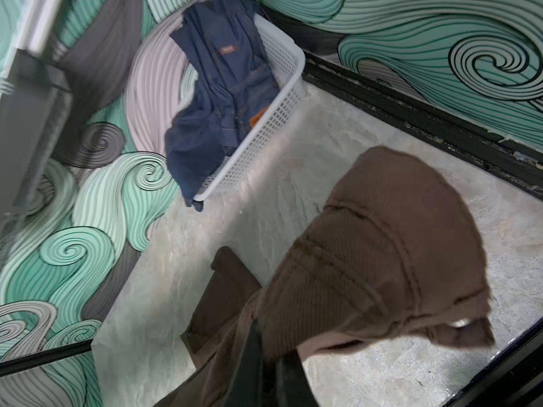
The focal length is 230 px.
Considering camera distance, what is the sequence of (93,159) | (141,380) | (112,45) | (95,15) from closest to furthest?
(95,15) → (112,45) → (93,159) → (141,380)

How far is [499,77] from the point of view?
0.283 metres

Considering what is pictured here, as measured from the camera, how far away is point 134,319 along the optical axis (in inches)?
28.63

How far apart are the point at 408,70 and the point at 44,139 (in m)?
0.590

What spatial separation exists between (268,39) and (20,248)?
0.758m

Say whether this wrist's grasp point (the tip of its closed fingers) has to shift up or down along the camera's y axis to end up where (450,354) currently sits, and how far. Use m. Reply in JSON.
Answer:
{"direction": "down", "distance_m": 0.143}

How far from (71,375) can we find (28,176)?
0.814 m

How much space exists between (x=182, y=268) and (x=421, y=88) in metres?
0.665

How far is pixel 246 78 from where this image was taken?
529mm

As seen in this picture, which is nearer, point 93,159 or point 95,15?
point 95,15

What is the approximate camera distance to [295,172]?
1.598 feet

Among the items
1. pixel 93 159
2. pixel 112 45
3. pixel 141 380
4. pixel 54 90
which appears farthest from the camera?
pixel 141 380

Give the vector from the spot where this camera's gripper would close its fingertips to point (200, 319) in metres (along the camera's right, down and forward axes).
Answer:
(-0.172, 0.217, 0.466)

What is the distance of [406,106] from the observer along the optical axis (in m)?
0.431

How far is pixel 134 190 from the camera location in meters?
0.659

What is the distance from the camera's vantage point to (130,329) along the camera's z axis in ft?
2.404

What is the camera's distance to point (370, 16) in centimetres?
33.6

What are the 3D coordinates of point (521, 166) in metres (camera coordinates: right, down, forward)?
(0.353, -0.050, 0.329)

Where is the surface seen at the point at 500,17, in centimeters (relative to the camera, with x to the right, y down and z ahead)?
(23.0, -17.6, 23.2)

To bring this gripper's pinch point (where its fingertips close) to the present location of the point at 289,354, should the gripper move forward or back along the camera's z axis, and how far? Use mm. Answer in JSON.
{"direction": "back", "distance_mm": 22}

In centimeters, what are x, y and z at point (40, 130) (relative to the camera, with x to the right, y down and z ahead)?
(-34.8, -10.2, 33.6)

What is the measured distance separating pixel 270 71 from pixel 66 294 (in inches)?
34.37

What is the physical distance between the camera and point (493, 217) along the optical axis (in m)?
0.311

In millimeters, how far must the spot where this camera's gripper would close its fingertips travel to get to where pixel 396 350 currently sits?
353

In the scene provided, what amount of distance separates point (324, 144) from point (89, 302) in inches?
36.10

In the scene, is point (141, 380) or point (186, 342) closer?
point (186, 342)

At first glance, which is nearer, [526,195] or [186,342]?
[526,195]
